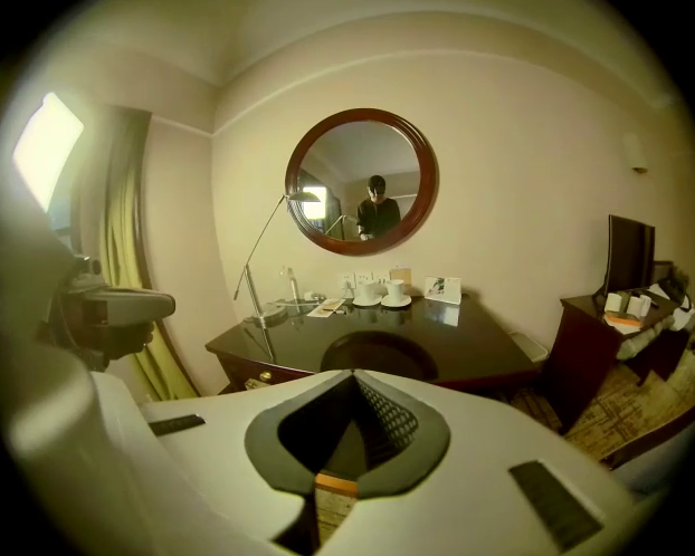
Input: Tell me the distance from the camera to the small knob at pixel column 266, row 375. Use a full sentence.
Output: Measured from the camera, the small knob at pixel column 266, row 375 is 49 cm away.
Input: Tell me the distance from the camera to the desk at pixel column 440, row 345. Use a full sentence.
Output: Measured from the camera, the desk at pixel column 440, row 345 is 43 cm away.
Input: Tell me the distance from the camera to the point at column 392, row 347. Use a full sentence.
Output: Measured from the camera, the point at column 392, row 347 is 47 cm away.
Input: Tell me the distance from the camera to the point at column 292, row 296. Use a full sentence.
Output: Measured from the camera, the point at column 292, row 296 is 107 cm away.
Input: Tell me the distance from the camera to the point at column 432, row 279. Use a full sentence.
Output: Measured from the camera, the point at column 432, row 279 is 73 cm away.
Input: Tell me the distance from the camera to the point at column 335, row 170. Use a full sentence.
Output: Measured from the camera, the point at column 335, row 170 is 81 cm away.
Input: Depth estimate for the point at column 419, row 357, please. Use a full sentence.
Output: Seen from the camera, the point at column 419, row 357 lies at a depth of 40 cm.
